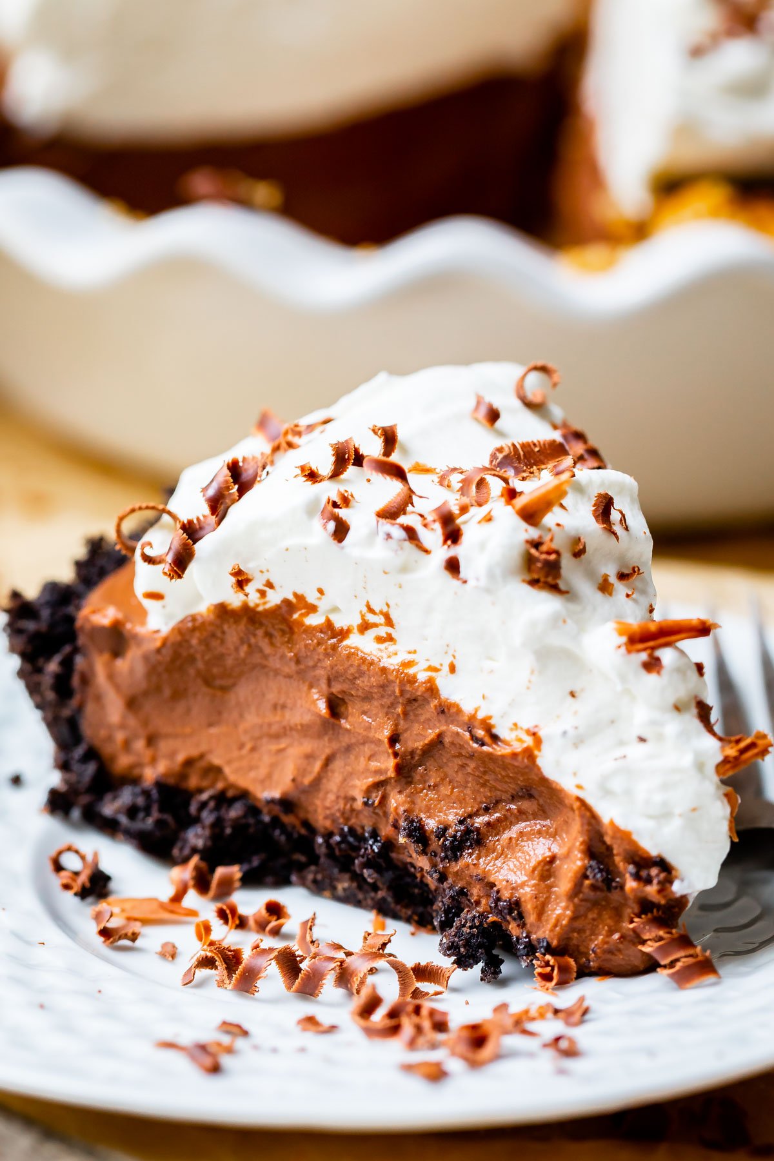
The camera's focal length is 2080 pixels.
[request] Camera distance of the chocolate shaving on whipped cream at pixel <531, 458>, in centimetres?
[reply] 37.5 cm
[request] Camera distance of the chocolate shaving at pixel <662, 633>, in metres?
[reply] 0.342 m
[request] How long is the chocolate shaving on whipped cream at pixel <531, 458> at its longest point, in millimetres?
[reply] 15 mm
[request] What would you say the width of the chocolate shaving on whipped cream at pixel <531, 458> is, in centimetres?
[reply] 0.7 cm
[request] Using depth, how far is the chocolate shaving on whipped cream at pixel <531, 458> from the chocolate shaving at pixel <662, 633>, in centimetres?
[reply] 4.9 cm
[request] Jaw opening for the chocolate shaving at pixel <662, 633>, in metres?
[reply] 0.004 m
